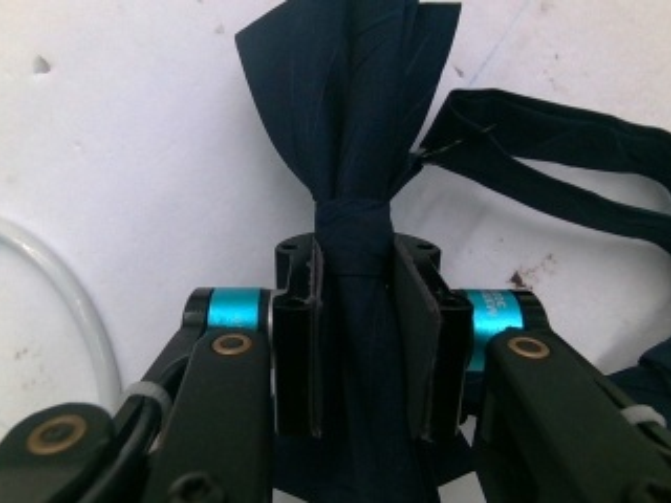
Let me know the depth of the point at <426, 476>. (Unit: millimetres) Somewhere near 78 millimetres.
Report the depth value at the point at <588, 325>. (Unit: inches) It's about 4.6 inches away.
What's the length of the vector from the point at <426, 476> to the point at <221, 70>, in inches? About 4.7 inches, straight-line.
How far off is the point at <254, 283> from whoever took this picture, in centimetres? Approximately 12.6 centimetres.
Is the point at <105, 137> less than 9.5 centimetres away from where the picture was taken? No
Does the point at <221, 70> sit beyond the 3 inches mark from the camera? Yes
